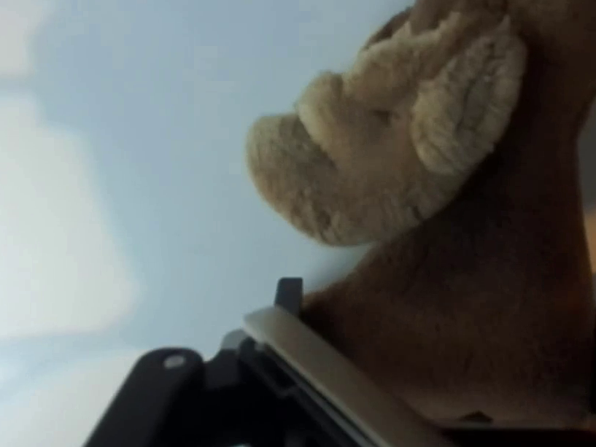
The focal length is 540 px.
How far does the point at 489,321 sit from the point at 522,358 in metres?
0.01

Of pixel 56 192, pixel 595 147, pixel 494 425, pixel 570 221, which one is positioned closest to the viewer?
pixel 494 425

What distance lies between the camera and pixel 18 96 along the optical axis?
0.17m

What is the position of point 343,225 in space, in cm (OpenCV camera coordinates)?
(1.0, 0.0, 11.5)

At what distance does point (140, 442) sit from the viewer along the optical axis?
85 millimetres

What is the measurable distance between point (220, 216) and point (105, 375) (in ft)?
0.26

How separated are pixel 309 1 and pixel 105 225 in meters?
0.10

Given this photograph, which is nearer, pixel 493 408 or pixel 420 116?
pixel 420 116

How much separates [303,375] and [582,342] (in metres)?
0.07

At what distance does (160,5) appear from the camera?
0.16m

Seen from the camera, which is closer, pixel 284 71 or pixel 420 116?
pixel 420 116

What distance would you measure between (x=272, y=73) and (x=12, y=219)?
0.333ft

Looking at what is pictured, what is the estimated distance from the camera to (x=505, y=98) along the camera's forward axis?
10.1 centimetres

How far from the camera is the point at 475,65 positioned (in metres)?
0.10

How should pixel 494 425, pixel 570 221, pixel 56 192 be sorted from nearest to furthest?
pixel 494 425 < pixel 570 221 < pixel 56 192

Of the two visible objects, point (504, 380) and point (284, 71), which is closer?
point (504, 380)

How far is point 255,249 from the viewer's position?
0.18m

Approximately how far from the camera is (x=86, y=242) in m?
0.19

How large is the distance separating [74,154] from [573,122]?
14.6 cm

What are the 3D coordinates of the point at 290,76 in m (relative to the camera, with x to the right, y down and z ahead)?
(-0.002, -0.044, 0.162)

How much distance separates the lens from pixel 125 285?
0.19m

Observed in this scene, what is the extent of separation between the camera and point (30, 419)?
21.4cm

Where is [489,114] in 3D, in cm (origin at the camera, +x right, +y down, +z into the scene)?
(3.7, -2.1, 10.1)
